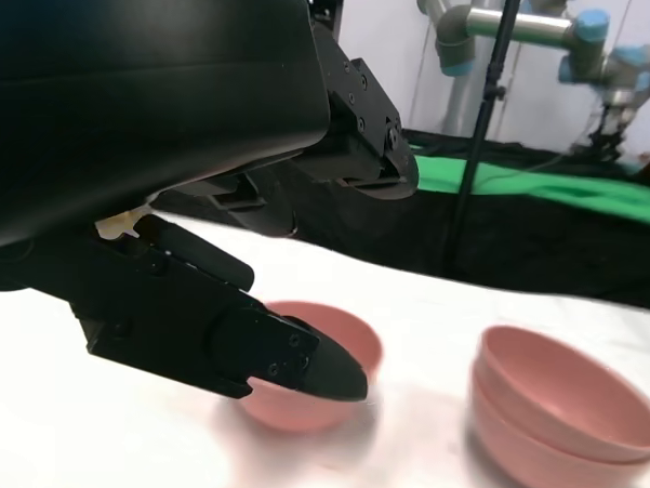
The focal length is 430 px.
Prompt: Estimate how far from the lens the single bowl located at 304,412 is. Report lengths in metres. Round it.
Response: 0.26 m

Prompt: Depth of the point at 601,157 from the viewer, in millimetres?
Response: 1215 mm

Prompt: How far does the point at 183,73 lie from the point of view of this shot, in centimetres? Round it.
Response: 7 cm

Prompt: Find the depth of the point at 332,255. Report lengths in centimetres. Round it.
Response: 62 cm

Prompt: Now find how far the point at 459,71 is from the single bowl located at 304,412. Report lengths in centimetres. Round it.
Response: 142 cm

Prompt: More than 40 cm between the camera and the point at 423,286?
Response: yes

